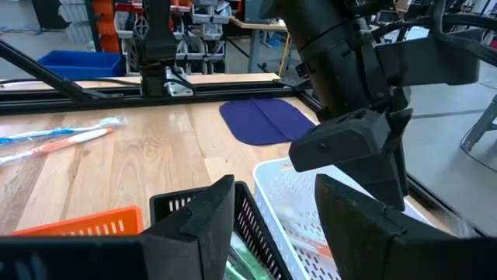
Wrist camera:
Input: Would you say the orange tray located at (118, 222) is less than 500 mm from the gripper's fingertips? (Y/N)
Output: Y.
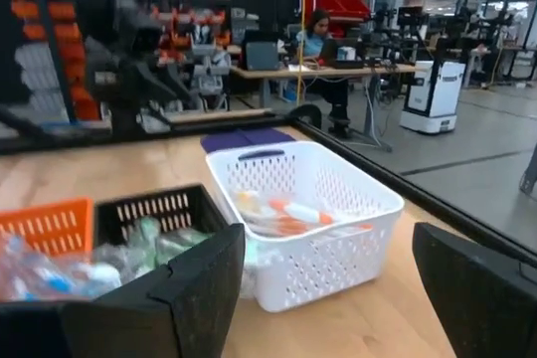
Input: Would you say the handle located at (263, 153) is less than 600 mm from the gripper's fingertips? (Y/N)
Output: Y.
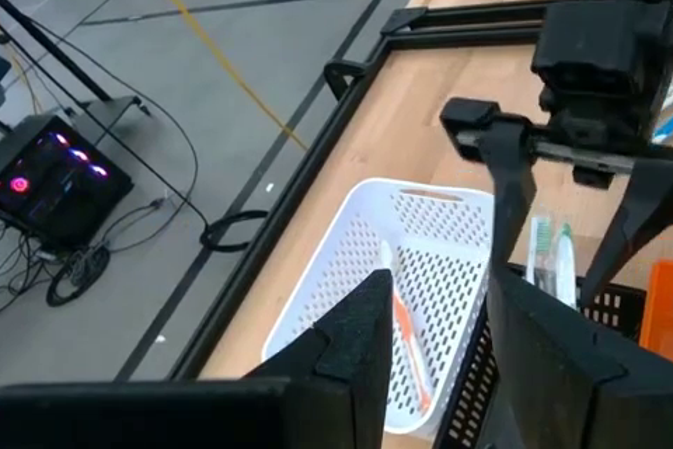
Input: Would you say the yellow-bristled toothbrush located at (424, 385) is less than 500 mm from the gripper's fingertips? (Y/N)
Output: Y.
